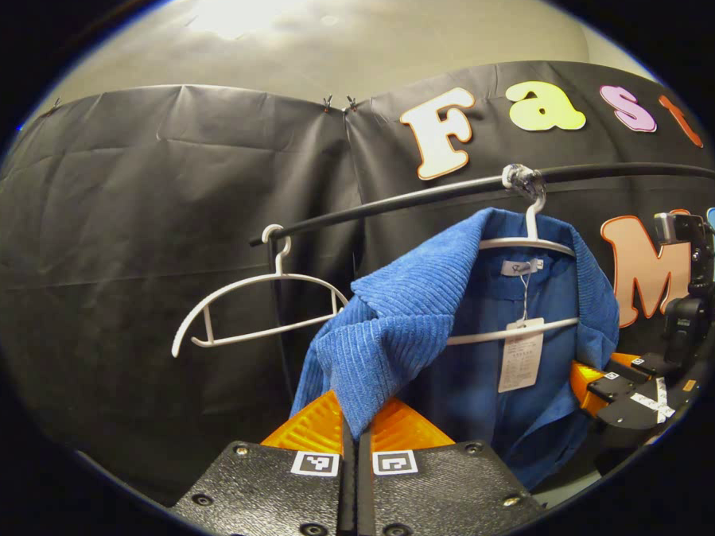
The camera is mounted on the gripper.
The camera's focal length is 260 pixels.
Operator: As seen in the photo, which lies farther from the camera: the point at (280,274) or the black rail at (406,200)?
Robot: the point at (280,274)
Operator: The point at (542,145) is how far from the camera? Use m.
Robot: 0.453 m
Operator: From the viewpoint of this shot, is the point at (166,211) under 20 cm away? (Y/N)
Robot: N
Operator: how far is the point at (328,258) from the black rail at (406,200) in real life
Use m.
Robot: 0.498 m
